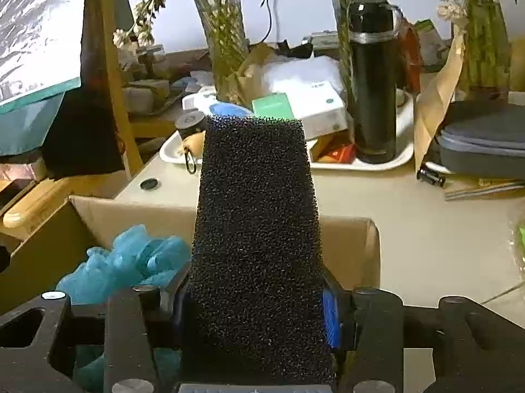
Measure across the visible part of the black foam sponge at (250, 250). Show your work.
Actual span: about 3.5 cm
Edge pixels: (192, 251), (321, 249)
Span in the image = sqrt((321 - 192)^2 + (251 - 249)^2) = 129 px
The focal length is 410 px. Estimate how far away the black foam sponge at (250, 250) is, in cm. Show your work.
Depth = focal length * actual span / span in the image = 410 * 3.5 / 129 = 11.1 cm
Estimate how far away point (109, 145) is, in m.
0.902
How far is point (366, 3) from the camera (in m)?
0.491
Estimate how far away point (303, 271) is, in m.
0.104
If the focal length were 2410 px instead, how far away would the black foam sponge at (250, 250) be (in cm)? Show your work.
Depth = focal length * actual span / span in the image = 2410 * 3.5 / 129 = 65.4 cm
